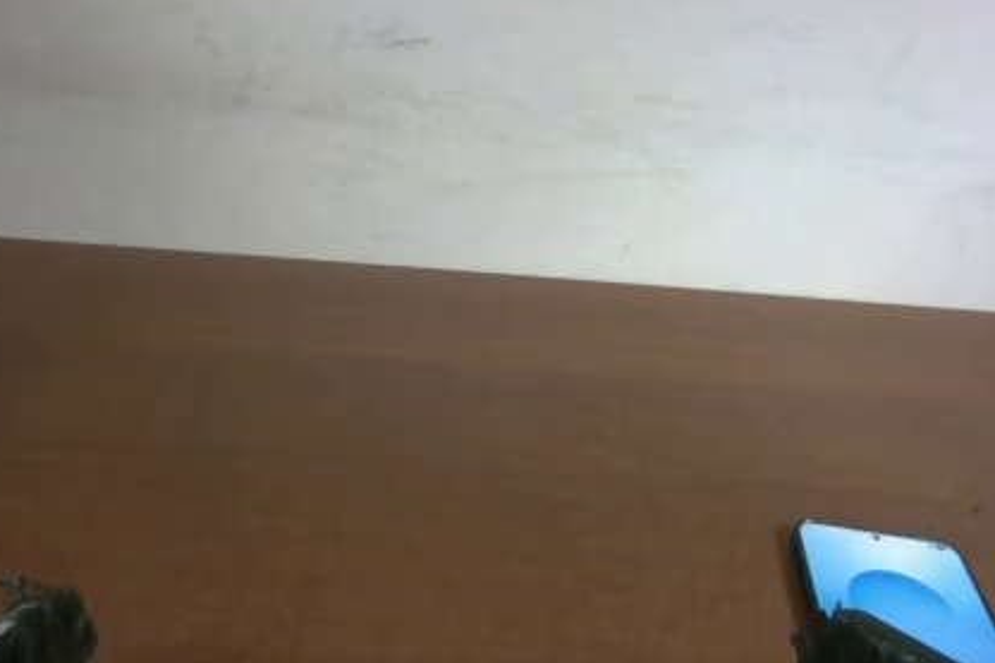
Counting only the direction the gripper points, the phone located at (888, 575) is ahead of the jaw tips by 20.1 centimetres.
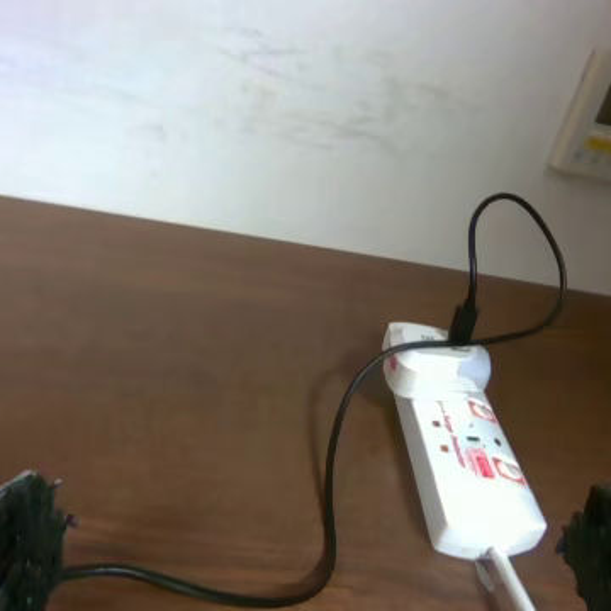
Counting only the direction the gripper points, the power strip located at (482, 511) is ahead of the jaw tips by 15.6 centimetres.
